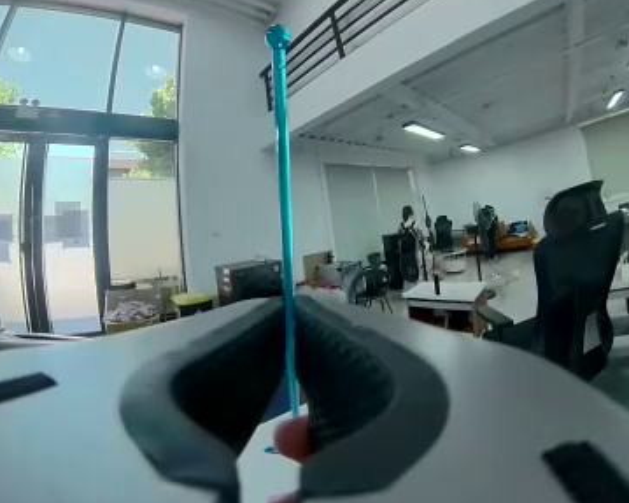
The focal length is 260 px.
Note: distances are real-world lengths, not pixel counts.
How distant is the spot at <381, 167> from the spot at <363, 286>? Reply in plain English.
roughly 2.76 m
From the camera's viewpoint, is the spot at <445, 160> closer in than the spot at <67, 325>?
no
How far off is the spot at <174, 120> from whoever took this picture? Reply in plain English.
2.83 m from the camera.
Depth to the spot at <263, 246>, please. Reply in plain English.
Approximately 3.57 m.
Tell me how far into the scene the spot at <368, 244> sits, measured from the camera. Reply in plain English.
5.01 m from the camera.
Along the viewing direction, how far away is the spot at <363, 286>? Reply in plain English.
Close to 3.89 m.
